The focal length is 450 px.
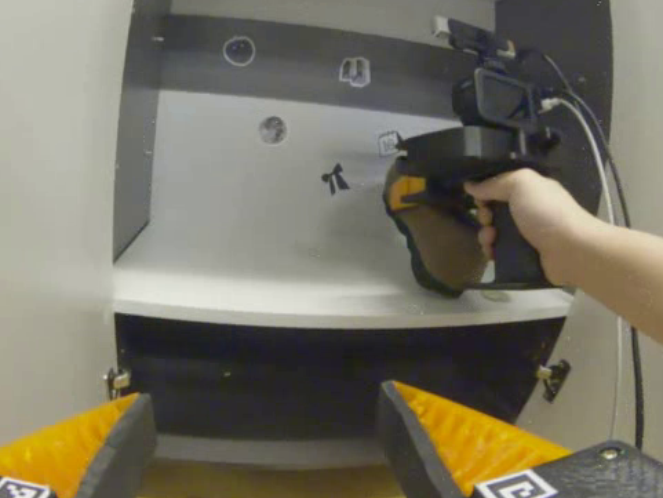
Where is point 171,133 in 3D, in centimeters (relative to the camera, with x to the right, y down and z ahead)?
(-19.5, -15.9, 49.6)

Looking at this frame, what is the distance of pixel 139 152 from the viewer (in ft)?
1.399

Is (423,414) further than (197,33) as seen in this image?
No

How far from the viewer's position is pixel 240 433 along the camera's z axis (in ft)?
1.423

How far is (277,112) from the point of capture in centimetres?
51.9

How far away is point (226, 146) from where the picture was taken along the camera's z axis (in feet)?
1.698

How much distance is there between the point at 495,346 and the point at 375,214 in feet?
0.874

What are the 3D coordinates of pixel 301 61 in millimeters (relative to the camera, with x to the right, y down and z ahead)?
(-32, -266, 506)

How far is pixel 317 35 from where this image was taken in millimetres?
501

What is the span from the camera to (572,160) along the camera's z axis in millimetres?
434

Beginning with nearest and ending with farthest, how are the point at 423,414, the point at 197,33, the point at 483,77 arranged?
1. the point at 423,414
2. the point at 483,77
3. the point at 197,33

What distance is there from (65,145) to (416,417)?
0.235 m

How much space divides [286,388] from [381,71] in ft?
1.561

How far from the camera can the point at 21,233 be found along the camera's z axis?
174mm

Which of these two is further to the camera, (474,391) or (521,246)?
(474,391)

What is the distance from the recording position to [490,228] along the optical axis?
323 millimetres

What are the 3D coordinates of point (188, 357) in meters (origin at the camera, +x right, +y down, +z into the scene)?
(-0.181, 0.170, 0.546)

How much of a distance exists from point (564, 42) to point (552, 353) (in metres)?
0.405

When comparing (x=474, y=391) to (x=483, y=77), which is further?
(x=474, y=391)

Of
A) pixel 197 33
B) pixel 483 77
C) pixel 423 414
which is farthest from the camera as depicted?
pixel 197 33

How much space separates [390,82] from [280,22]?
6.73 inches

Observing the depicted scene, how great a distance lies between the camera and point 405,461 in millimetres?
122

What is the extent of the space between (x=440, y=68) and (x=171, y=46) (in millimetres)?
366
